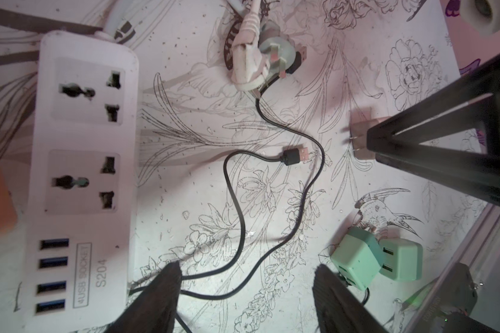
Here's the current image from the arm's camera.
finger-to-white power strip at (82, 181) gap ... 106 millimetres
